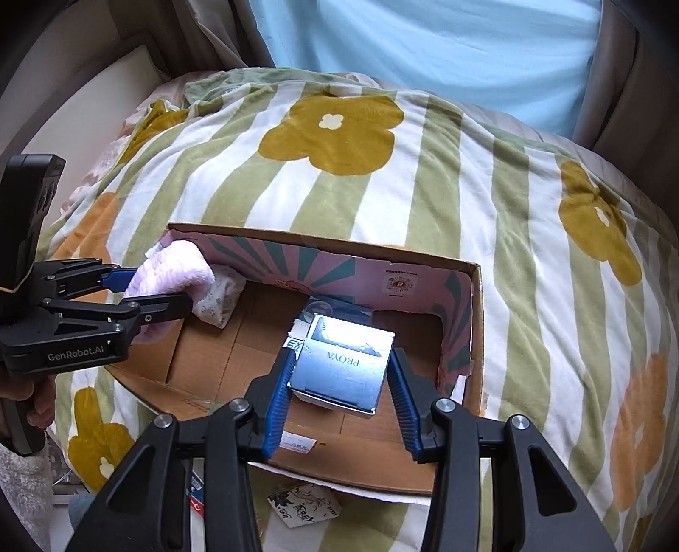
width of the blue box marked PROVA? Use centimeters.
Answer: 3.6
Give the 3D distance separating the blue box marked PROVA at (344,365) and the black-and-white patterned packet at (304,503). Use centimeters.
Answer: 19.9
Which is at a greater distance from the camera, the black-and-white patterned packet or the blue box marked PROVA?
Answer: black-and-white patterned packet
